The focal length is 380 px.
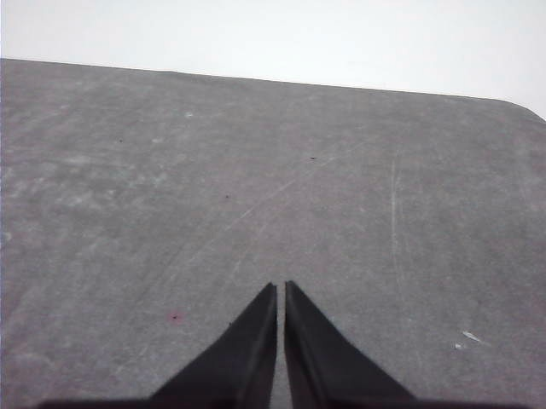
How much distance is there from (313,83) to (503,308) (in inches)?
20.32

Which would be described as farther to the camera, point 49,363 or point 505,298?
point 505,298

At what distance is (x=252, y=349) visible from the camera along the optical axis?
0.272ft

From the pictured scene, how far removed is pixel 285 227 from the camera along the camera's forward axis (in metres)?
0.339

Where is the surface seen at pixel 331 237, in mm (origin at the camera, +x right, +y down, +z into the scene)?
(44, 29, 332)

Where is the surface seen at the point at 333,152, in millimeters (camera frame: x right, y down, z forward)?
(64, -62, 470)

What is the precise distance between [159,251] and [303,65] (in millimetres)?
483

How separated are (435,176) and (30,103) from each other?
0.535 m

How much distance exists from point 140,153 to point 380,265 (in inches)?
11.32

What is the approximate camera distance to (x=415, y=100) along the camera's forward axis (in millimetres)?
658

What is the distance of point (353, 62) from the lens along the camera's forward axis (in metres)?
0.667

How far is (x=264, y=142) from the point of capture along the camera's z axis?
0.482 metres

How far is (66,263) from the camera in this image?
0.931 feet

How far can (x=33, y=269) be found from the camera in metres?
0.276

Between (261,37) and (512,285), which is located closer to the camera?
(512,285)

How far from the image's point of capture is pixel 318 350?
0.082m

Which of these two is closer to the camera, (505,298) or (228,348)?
(228,348)

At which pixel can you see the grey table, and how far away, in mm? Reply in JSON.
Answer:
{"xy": [170, 187], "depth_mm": 379}
